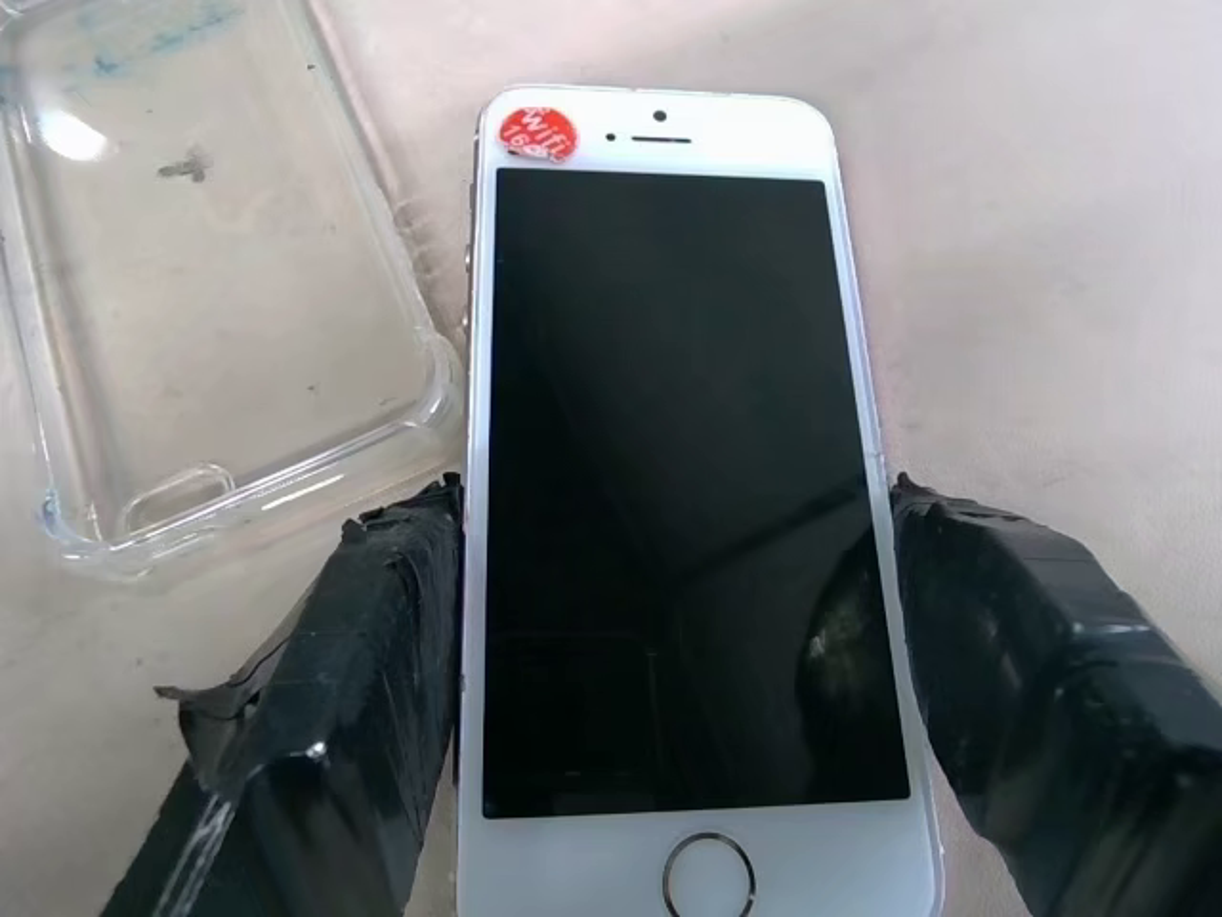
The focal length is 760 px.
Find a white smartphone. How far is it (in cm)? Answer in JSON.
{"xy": [638, 654], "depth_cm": 9.1}
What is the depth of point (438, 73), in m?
0.14
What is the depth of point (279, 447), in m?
0.11
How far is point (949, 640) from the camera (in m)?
0.08
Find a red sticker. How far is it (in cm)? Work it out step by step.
Pixel: (531, 132)
Edge pixels: (502, 125), (576, 139)
Size in the image = √((576 - 502)² + (139 - 125)²) = 75 px
True size ≈ 1.2 cm
Distance from the camera = focal length × true size / size in the image = 760 × 1.2 / 75 = 12.2 cm
